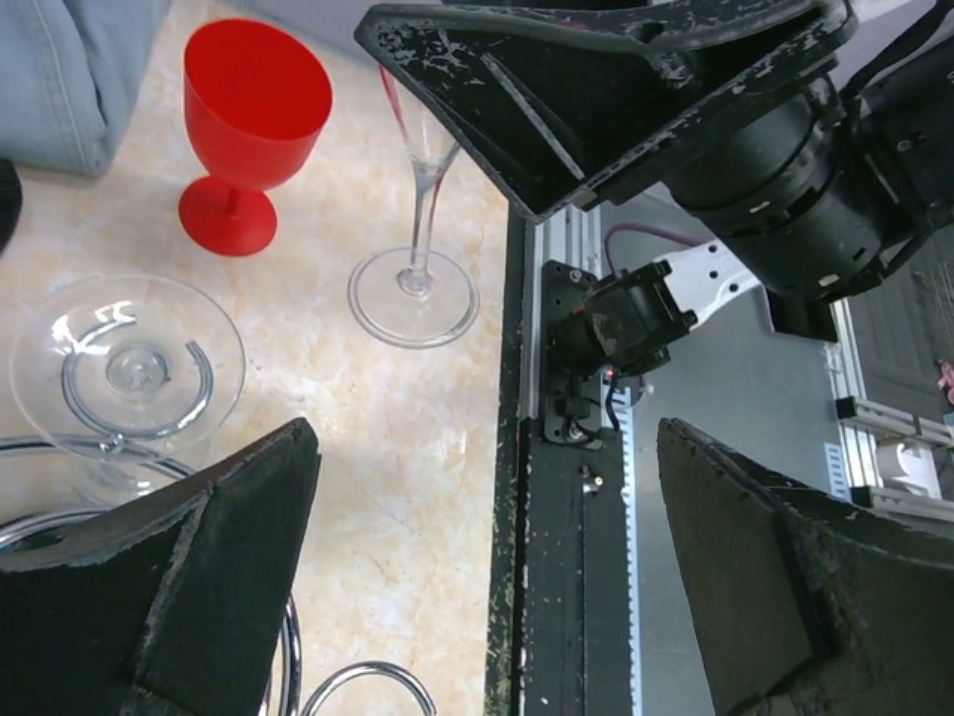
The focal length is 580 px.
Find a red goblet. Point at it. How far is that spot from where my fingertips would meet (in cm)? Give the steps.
Where the fingertips would meet: pixel (488, 434), depth ≈ 14.9 cm
Red goblet: pixel (257, 85), depth ≈ 37.1 cm
Ahead = object depth - fingertip depth = 37.1 - 14.9 = 22.2 cm
Right of the fingertips ≈ -14.7 cm
Down from the fingertips ≈ -19.5 cm
Total distance = √(ahead² + right² + down²) = √(22.2² + (-14.7)² + (-19.5)²) = 33.0 cm
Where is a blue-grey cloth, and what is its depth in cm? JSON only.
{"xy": [75, 55], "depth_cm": 40.9}
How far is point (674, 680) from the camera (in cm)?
54.5
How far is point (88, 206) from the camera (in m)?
0.424
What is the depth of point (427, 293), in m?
0.547
